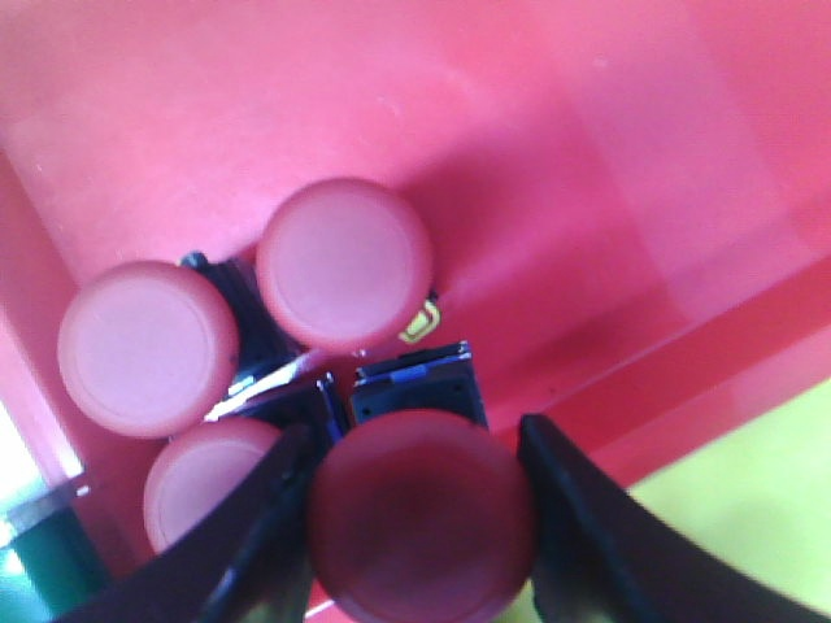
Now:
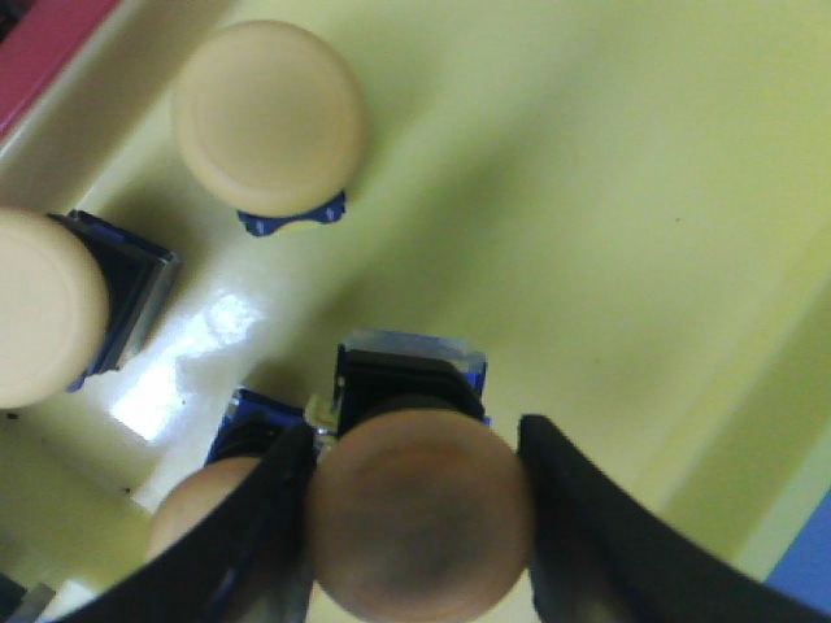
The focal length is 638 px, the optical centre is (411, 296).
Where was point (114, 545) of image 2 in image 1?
out of view
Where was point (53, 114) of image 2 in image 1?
hidden
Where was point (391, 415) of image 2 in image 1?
moved
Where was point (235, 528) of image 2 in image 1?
on the gripper
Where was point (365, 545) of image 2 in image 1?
moved
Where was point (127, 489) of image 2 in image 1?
out of view
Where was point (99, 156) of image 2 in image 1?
hidden
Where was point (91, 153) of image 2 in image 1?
hidden
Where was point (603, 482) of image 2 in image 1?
on the gripper
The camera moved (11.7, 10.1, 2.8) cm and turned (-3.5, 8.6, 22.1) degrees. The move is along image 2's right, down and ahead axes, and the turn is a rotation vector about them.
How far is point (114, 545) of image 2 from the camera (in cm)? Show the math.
In image 1: out of view, so can't triangulate
Estimated depth ≈ 18.8 cm
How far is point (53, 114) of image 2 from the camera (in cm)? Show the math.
In image 1: hidden, so can't triangulate
Estimated depth ≈ 16.9 cm
